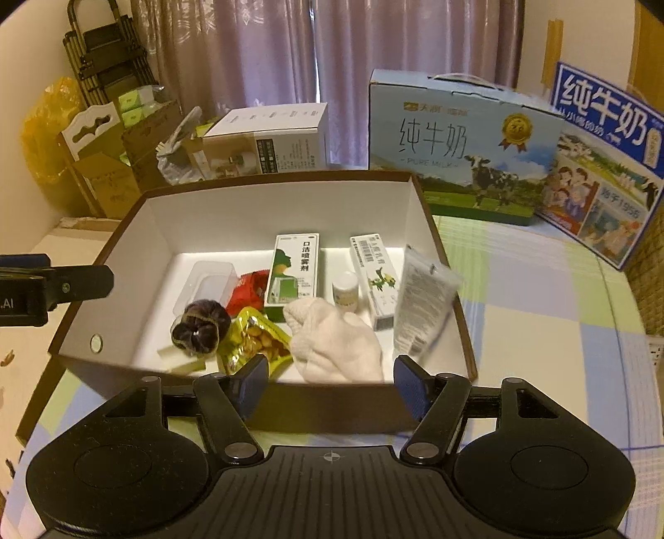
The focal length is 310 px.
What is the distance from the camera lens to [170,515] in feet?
0.117

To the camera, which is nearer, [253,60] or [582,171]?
[582,171]

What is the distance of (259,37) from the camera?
1.048 metres

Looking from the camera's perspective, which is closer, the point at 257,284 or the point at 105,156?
the point at 257,284

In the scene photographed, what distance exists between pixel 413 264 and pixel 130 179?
1071 mm

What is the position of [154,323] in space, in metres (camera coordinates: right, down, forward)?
(-0.226, 0.046, 0.349)

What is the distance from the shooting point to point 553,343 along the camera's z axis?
30.0cm

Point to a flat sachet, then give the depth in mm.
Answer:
(423,302), 227 mm

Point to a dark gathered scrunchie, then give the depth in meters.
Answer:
(201, 327), 0.271 meters

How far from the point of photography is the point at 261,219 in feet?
1.248

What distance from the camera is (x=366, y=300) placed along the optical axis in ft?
1.119

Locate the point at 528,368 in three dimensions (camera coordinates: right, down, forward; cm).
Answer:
(21.7, 9.0, 28.5)

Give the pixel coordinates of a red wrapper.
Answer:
(246, 290)

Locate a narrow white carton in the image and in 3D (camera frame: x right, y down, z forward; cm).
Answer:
[373,277], at (4.7, -1.1, 34.6)

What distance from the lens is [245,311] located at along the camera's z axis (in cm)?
33.0

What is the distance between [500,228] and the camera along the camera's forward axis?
17.21 inches

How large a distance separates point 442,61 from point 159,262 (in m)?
1.247

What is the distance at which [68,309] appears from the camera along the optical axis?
216 millimetres

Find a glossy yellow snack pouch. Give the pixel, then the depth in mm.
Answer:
(253, 339), 312 mm

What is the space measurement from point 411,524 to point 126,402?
0.078m

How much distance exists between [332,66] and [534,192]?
3.655 ft

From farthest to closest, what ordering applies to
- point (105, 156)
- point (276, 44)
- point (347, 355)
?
point (276, 44) > point (105, 156) > point (347, 355)

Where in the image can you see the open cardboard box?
(233, 216)
